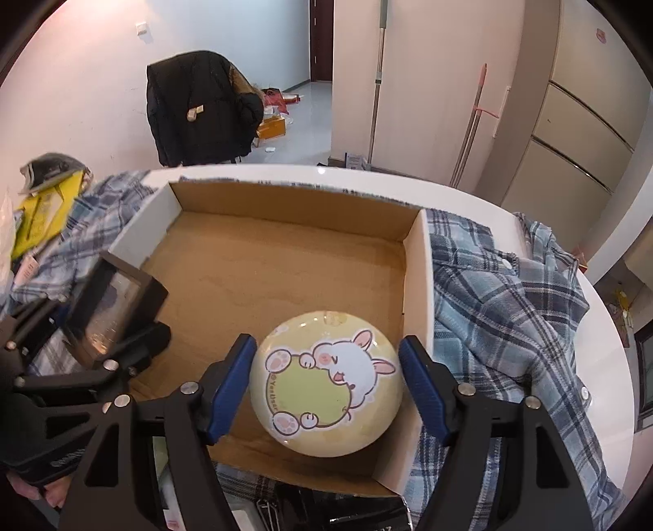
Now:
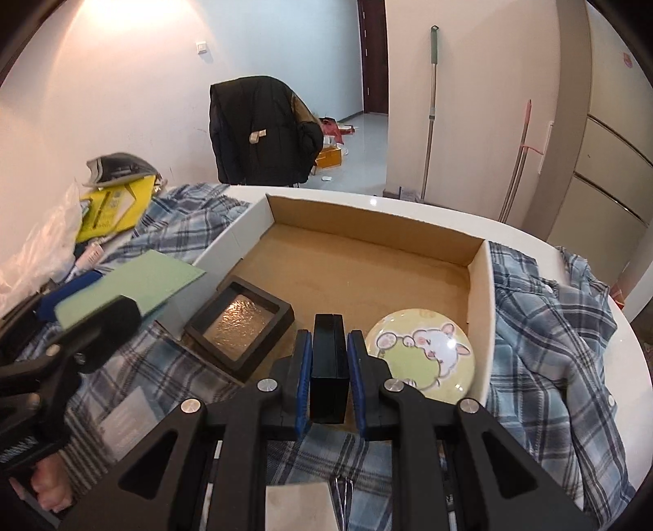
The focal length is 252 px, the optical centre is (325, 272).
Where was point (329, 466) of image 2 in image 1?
[250, 488]
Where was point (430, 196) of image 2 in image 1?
[377, 160]
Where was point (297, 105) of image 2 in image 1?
[236, 78]
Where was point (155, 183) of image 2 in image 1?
[83, 178]
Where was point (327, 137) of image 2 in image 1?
[269, 107]
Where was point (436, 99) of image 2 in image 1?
[383, 63]
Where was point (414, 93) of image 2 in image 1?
[360, 58]
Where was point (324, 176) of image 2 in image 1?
[268, 147]
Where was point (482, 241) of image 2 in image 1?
[418, 212]
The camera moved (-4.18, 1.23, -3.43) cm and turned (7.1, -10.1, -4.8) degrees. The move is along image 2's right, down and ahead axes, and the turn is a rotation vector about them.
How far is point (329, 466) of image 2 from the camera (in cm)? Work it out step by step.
Same point in image 1: (250, 488)
Lens distortion: too large to triangulate
Estimated depth: about 12.9 cm
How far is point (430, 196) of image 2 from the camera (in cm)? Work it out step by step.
Same point in image 1: (377, 160)
Lens distortion: too large to triangulate
Estimated depth: about 144.1 cm
